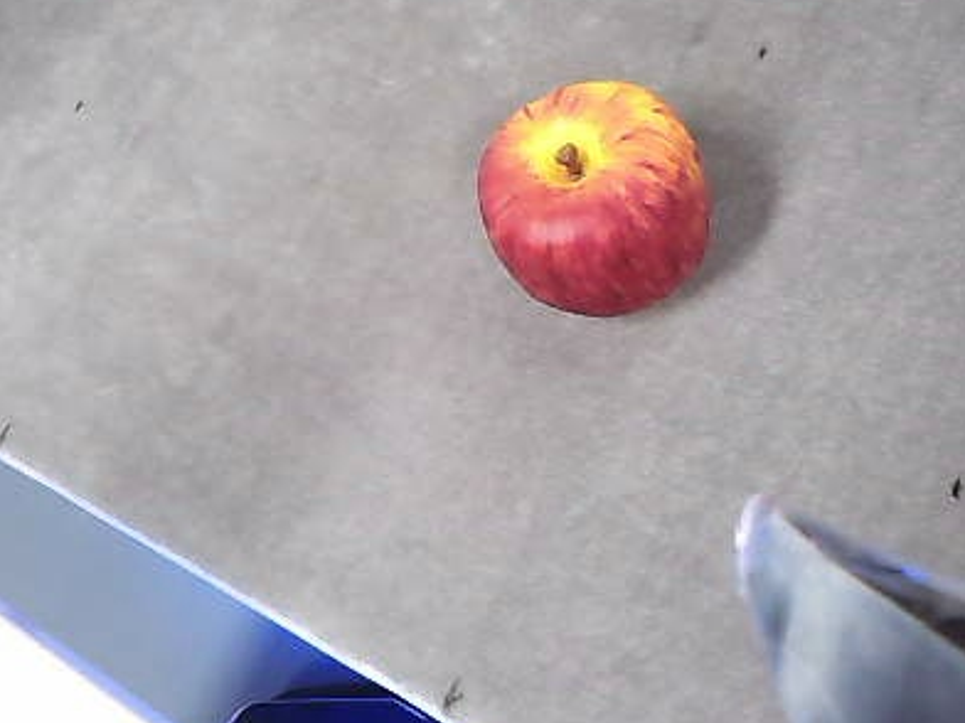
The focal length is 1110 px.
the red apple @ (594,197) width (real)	2.8 inches.
